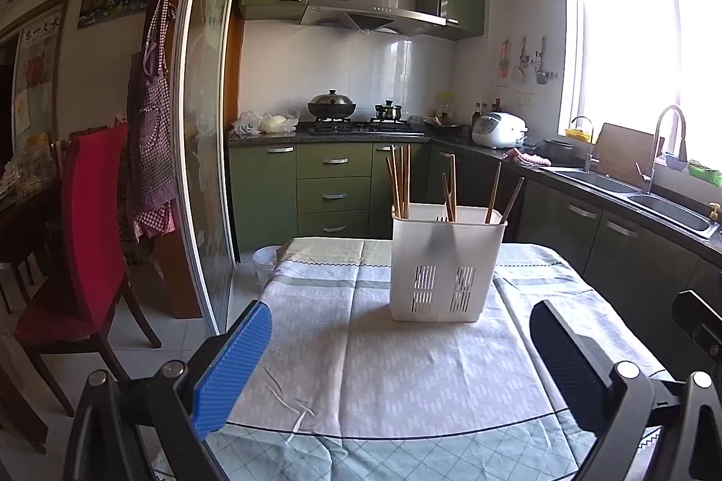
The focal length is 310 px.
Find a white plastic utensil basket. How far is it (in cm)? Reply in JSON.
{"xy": [442, 264], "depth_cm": 38.9}
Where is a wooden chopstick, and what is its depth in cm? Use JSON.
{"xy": [487, 213], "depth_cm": 42.0}
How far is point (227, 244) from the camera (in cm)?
157.5
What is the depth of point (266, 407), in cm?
26.2
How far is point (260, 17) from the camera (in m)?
1.69
